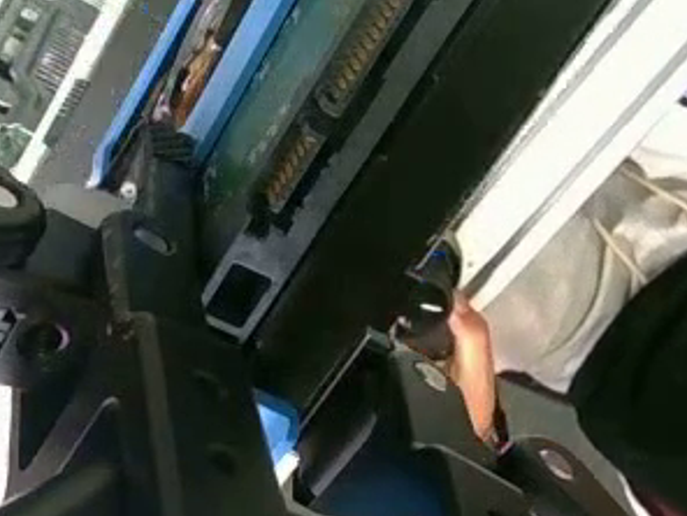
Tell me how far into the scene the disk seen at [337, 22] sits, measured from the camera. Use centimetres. It's about 12.0 centimetres away.
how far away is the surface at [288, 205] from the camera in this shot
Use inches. Estimated at 4.6 inches.
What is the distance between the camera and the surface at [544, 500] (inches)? That's 4.7 inches.
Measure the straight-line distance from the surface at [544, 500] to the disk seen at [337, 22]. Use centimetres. Around 6.6 centimetres.
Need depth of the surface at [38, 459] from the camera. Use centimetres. Somewhere near 9.8 centimetres.
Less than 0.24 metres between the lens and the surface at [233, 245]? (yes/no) yes
